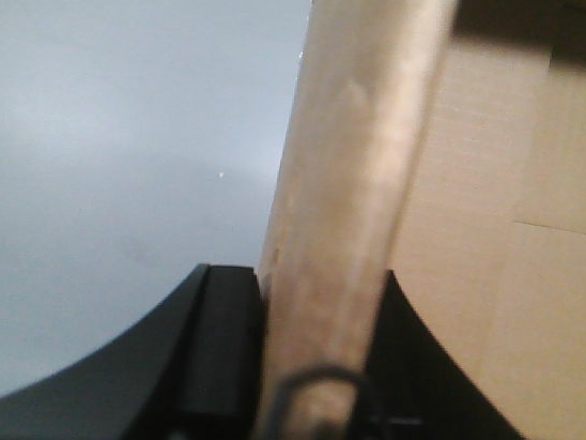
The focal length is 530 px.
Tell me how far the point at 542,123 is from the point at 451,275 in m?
0.108

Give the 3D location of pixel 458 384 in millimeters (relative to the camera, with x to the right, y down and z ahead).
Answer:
(25, 24, 81)

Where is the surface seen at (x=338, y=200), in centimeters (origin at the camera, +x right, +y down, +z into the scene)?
(0.6, -0.3, 7.5)

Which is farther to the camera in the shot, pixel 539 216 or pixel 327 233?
pixel 539 216

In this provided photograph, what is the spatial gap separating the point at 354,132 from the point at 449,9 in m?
0.021

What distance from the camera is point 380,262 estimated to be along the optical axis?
0.072 meters

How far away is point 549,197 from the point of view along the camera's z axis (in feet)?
1.024

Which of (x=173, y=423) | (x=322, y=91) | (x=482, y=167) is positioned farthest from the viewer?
(x=482, y=167)

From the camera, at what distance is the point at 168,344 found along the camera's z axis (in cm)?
7.8

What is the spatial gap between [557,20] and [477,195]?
0.401ft

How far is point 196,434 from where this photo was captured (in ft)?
0.244

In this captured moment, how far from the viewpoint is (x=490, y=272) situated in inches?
12.54

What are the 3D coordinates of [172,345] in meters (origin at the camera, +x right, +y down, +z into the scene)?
(-0.018, 0.018, 0.079)

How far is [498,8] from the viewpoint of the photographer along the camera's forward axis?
31.8cm

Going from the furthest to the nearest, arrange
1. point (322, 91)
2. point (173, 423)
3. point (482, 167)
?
point (482, 167), point (322, 91), point (173, 423)

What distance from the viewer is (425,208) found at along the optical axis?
1.031ft

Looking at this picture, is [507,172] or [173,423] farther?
[507,172]

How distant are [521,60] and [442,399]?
285mm

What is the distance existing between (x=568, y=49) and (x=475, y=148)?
8.5 centimetres

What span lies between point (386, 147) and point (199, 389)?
44mm

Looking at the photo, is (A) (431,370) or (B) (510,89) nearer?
(A) (431,370)

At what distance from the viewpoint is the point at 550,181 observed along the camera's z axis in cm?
31.0

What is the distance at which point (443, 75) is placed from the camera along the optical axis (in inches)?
13.13
